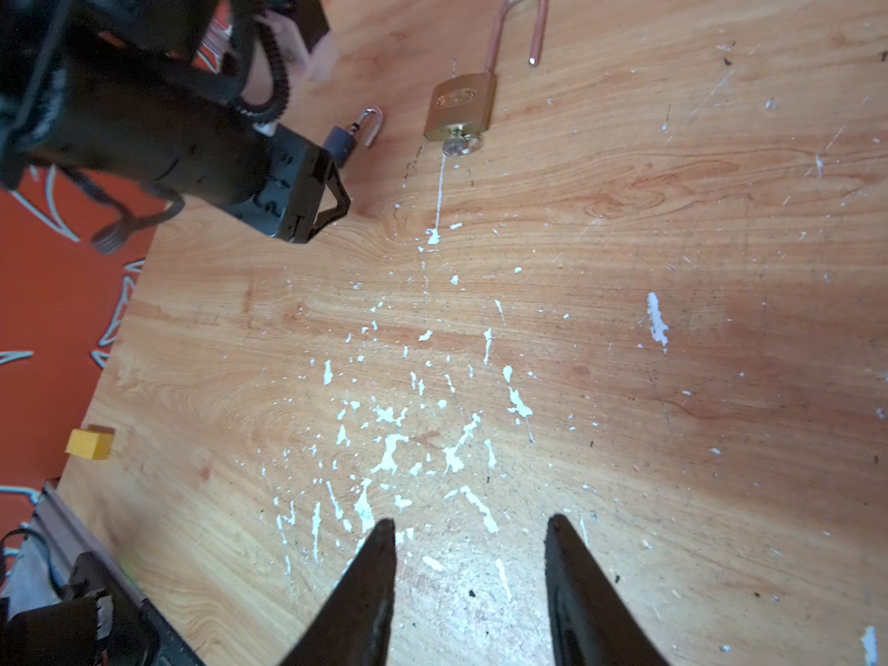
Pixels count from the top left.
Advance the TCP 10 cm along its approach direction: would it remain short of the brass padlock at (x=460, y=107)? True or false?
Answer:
True
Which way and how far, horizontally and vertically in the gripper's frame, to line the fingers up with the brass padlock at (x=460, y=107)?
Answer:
Left: 0.5 cm, then up: 9.7 cm
